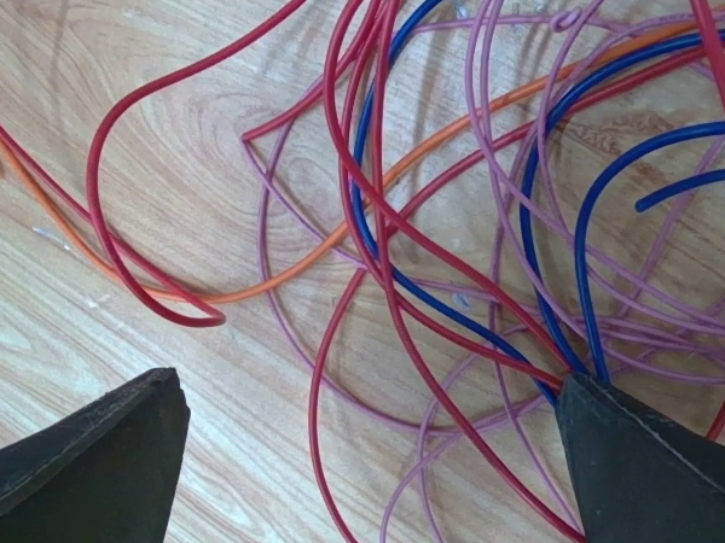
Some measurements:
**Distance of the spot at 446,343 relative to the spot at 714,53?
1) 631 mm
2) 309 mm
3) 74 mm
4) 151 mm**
3)

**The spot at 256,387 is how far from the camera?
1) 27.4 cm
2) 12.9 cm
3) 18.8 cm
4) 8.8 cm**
3)

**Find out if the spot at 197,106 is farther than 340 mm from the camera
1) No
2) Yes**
1)

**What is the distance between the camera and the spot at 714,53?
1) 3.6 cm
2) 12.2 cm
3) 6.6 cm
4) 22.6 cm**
2)

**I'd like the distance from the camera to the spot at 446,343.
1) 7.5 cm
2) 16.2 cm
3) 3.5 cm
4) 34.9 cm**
2)

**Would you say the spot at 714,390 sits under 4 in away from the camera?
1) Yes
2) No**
2)

